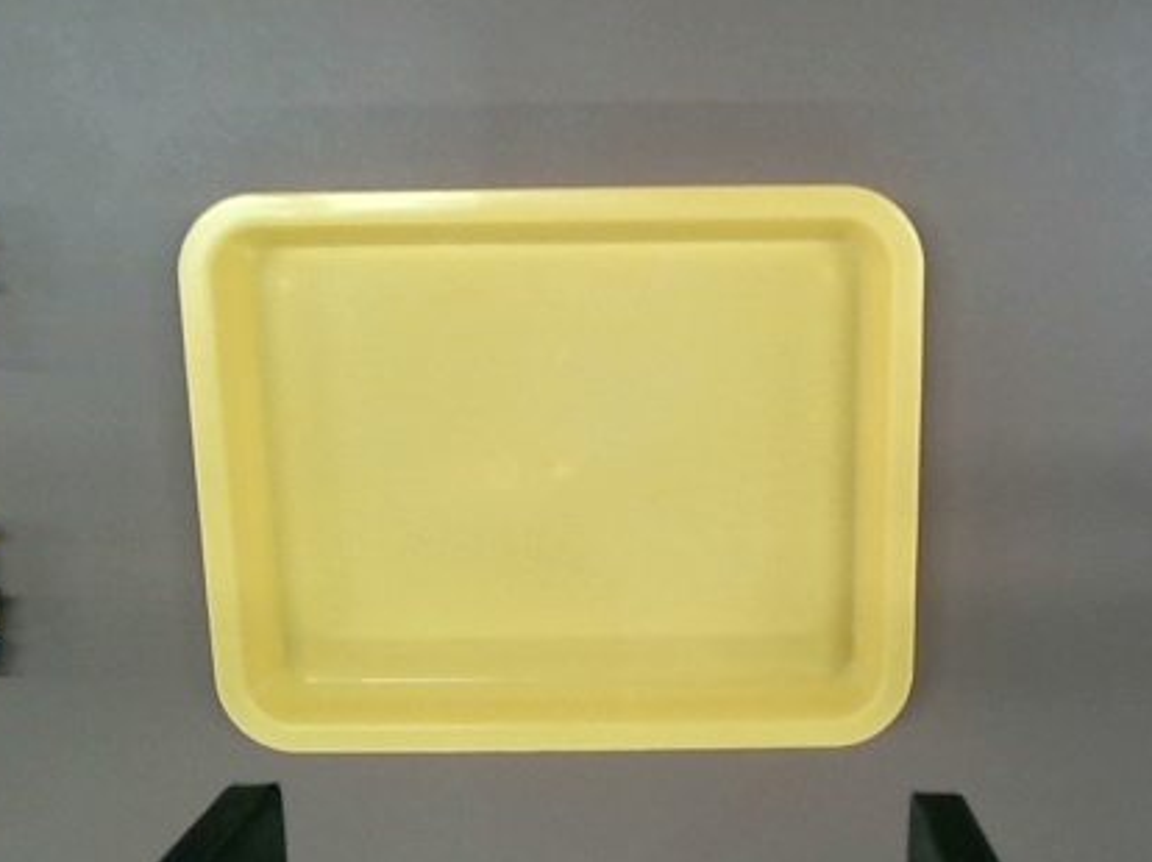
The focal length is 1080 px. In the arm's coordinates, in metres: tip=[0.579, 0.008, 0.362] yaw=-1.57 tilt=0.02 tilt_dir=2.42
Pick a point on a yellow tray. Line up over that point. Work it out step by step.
Yellow tray: at (549, 468)
Where the gripper would land: (659, 455)
Offset right in the picture ≈ -0.053 m
Offset up in the picture ≈ -0.006 m
Picture right, in the arm's axes = (cos(yaw), sin(yaw)) = (cos(-1.57), sin(-1.57)) = (0.001, -1.000)
Picture up, in the arm's axes = (-sin(yaw), cos(yaw)) = (1.000, 0.001)
Move = offset right × picture right + offset up × picture up = -0.053 × (0.001, -1.000) + (-0.006) × (1.000, 0.001) = (-0.006, 0.053) m
New position = tip + move = (0.579, 0.008) + (-0.006, 0.053) = (0.573, 0.061) m
Length of the move = √((-0.006)² + 0.053²) = 0.053 m
Already lined up (within 0.02 m)? 0.053 ≥ 0.02, so no
